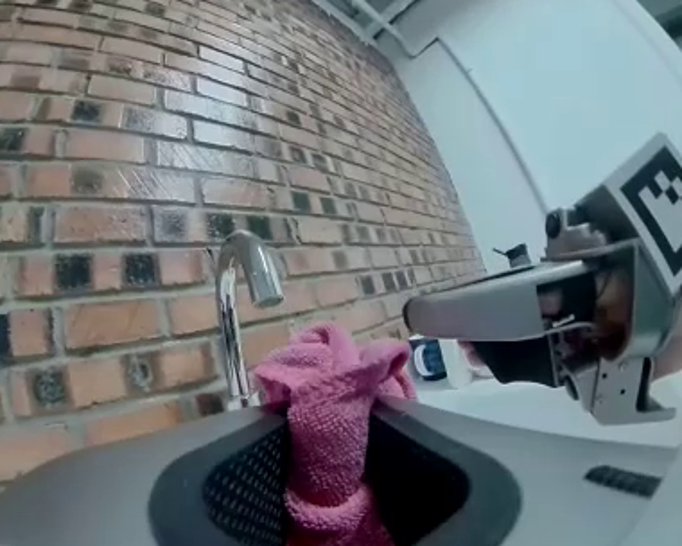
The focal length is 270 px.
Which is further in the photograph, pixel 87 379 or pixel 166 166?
pixel 166 166

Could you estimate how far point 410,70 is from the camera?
148.9 cm

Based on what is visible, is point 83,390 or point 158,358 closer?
point 83,390

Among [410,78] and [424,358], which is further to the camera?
[410,78]

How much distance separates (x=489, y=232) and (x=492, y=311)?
54.91 inches

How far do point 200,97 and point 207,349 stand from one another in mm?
443

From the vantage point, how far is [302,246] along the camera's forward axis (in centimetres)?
49.0

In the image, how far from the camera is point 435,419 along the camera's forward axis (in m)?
0.082

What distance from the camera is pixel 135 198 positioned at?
0.971ft

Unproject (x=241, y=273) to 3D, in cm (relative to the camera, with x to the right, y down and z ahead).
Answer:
(-14.8, 0.2, 38.6)

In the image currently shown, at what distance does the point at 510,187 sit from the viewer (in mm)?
1222

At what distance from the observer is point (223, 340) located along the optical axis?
0.269 metres

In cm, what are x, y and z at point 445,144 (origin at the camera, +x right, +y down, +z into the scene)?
(60.8, -73.2, 142.0)

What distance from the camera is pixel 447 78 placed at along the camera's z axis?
4.420 ft

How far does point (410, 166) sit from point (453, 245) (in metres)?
0.368

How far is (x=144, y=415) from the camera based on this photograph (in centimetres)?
24.0

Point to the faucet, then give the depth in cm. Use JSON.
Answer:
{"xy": [261, 268], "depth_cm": 18.0}

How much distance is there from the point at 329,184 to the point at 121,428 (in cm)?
57.8
